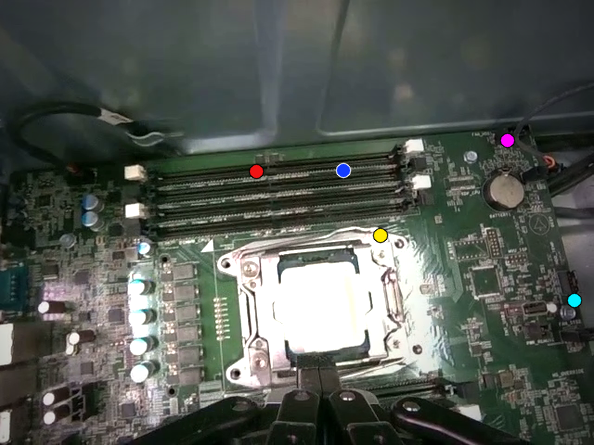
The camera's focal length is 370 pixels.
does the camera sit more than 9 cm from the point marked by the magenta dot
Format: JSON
{"estimate": true}

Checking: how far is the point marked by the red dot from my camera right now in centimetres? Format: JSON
{"estimate_cm": 20}

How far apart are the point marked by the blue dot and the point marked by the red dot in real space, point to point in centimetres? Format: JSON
{"estimate_cm": 5}

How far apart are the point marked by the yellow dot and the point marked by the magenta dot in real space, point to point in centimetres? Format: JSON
{"estimate_cm": 10}

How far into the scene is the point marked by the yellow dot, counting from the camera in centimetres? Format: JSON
{"estimate_cm": 20}

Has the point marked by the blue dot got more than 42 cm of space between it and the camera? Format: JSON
{"estimate": false}

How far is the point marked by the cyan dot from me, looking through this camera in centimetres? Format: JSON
{"estimate_cm": 20}

